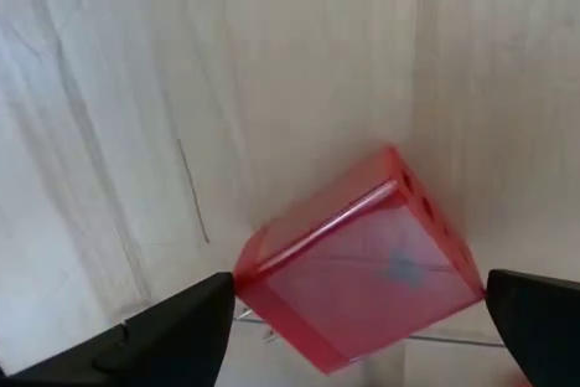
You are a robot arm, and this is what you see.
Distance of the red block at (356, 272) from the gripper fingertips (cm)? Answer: 1 cm
